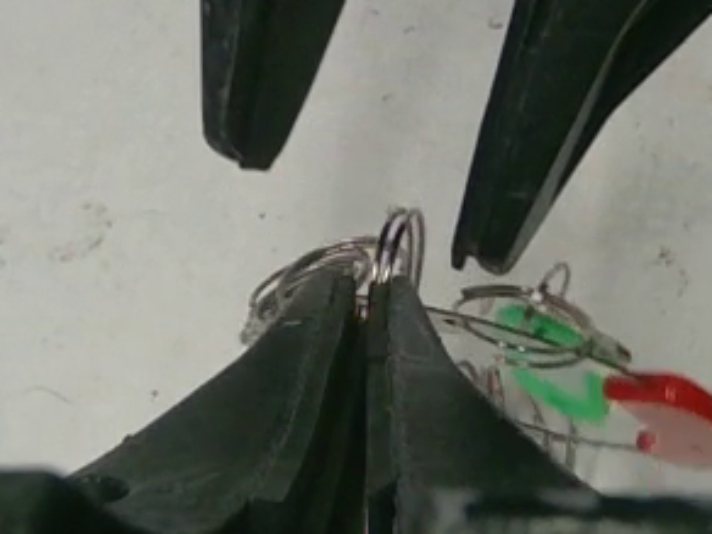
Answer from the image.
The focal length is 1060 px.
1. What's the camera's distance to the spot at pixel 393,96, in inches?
14.2in
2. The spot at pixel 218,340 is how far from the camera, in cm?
34.2cm
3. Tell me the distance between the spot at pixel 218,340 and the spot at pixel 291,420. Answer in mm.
253mm
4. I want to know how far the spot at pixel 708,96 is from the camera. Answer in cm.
32.9cm
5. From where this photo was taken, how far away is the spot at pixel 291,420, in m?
0.093m
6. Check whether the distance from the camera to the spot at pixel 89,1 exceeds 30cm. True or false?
true
